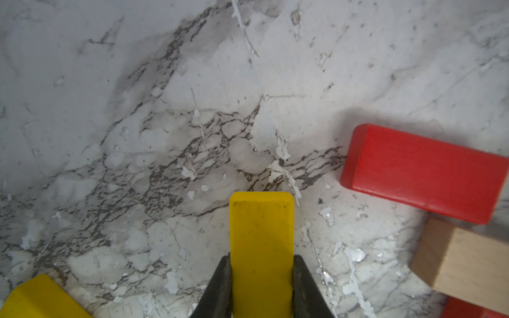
Query: Which one's nearer to the gripper jaws — the red bar near (444, 178) or the yellow bar near (260, 211)?
A) the red bar
B) the yellow bar
Result: B)
